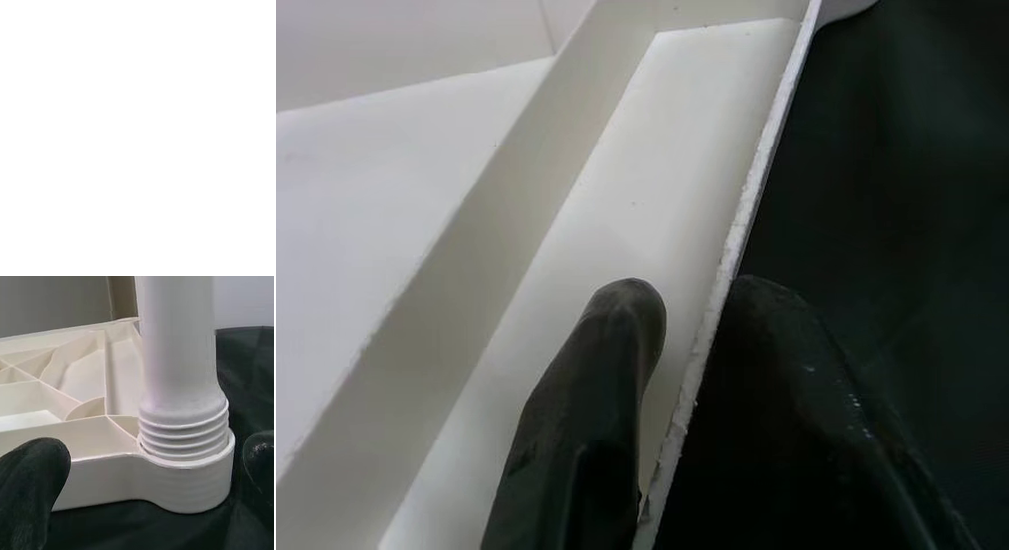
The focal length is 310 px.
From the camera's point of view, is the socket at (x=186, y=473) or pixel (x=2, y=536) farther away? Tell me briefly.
Of the two, pixel (x=2, y=536) and the socket at (x=186, y=473), the farther is the socket at (x=186, y=473).
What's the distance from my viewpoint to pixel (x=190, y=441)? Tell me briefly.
Pixel (x=190, y=441) appears at a camera distance of 156 millimeters.
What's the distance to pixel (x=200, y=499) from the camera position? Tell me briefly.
From the viewpoint of this photo, pixel (x=200, y=499) is 167 millimeters away.
